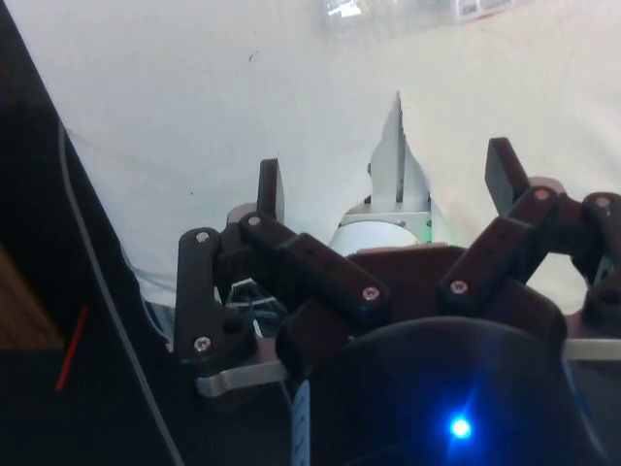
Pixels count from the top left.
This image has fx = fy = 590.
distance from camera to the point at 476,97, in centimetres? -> 62.7 centimetres or so.
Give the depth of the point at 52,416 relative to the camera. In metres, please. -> Somewhere near 1.028 metres.
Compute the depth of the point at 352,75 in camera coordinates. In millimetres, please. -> Roughly 611 millimetres from the viewpoint.
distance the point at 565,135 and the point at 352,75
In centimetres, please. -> I'd say 24.8 centimetres.
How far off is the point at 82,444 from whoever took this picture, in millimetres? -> It's roughly 995 millimetres from the lens.
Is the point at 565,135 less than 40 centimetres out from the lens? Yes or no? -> no
